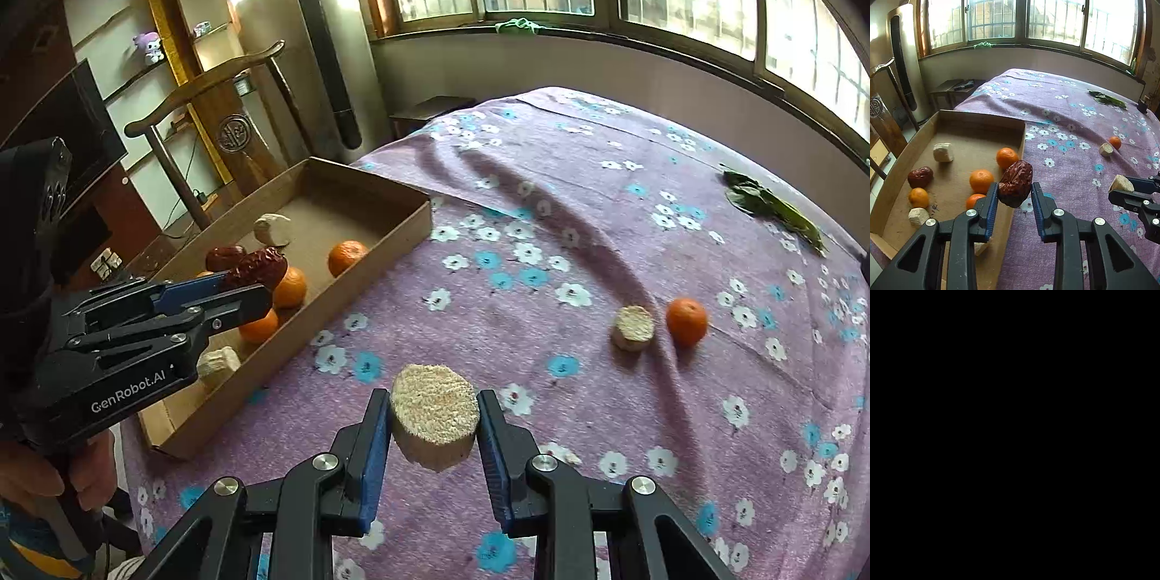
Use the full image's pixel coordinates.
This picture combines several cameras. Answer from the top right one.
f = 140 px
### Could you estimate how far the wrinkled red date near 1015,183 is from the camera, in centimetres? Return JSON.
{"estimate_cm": 10.8}

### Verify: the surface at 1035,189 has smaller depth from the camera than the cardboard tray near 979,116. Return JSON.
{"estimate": true}

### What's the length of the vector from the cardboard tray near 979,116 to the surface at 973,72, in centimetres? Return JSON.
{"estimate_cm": 136.3}

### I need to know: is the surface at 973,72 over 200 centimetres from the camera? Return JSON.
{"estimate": false}

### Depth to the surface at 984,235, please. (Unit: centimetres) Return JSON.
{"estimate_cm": 6.3}

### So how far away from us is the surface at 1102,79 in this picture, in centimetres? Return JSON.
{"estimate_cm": 102.8}

